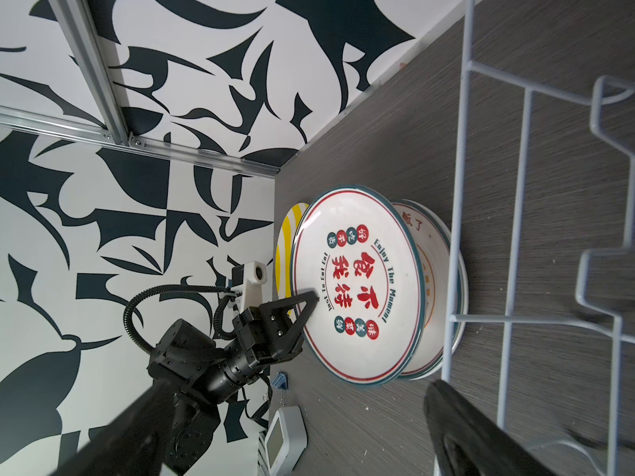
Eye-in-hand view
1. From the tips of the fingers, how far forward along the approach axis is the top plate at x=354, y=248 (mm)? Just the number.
197
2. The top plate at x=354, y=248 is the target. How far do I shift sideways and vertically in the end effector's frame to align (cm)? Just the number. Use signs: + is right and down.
(+5, +5)
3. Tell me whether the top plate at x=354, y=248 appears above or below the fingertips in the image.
above
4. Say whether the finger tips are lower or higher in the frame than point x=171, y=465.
higher
